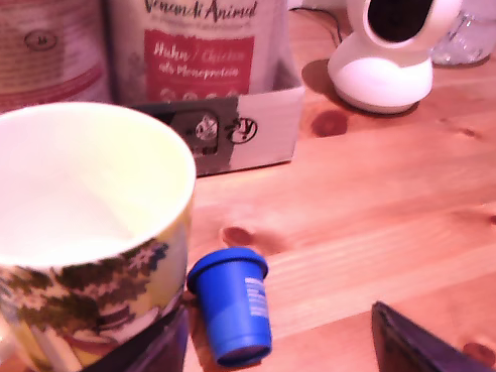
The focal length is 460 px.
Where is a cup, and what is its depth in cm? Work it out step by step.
Pixel: (227, 278)
Edge pixels: (226, 249), (233, 366)
Apparent span = √((233 - 226)² + (366 - 249)²) = 117 px
Actual span ≈ 4.8 cm
Depth = focal length × actual span / apparent span = 460 × 4.8 / 117 = 18.9 cm
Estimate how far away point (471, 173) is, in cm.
31.6
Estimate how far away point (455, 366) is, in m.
0.09
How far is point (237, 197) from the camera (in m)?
0.27
